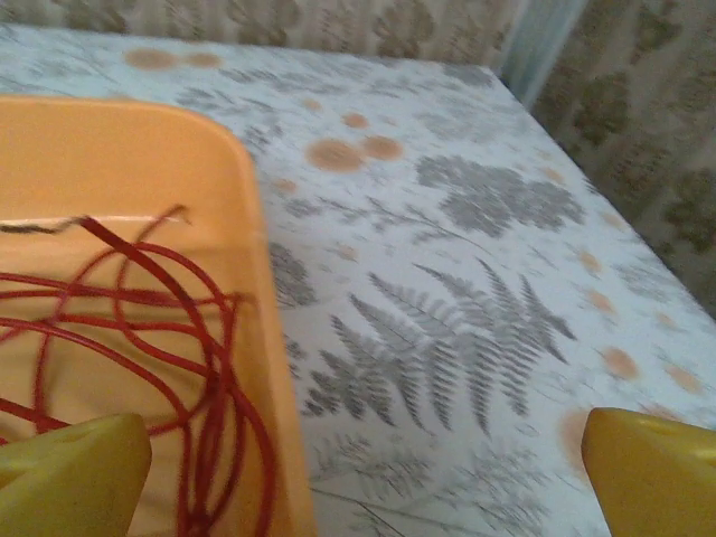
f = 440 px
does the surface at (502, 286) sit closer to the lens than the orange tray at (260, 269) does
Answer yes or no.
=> no
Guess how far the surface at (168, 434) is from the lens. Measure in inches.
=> 6.4 in
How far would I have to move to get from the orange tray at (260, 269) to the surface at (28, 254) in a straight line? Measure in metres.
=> 0.134 m
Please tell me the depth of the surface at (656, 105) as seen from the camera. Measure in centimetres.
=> 36.3 cm
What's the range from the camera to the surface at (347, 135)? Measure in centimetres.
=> 33.2 cm
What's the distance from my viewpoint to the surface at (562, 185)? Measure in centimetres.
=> 34.5 cm
